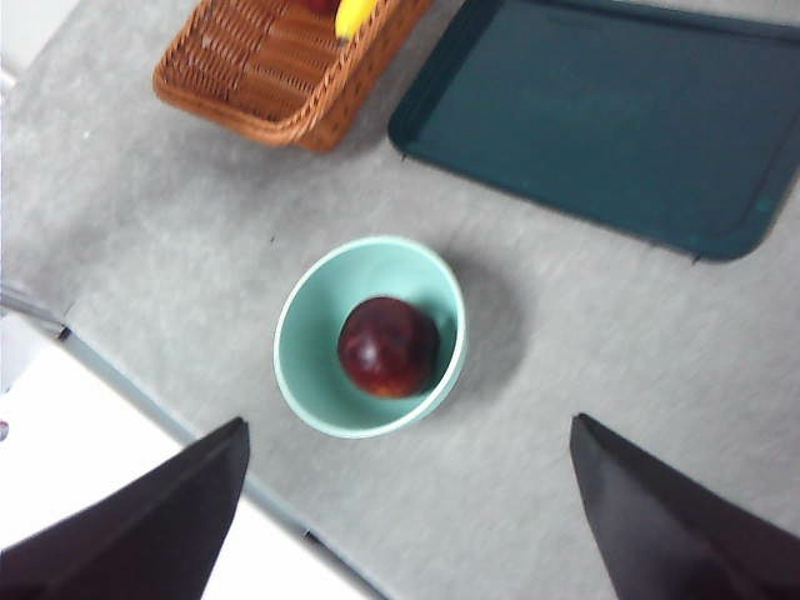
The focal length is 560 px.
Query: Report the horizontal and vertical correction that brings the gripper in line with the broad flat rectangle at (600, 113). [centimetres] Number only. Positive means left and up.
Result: [-12.5, +5.1]
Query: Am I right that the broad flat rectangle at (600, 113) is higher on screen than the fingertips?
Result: Yep.
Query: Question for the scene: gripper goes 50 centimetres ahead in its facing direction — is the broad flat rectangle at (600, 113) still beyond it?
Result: Nope.
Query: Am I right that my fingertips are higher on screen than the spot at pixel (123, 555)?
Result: Yep.
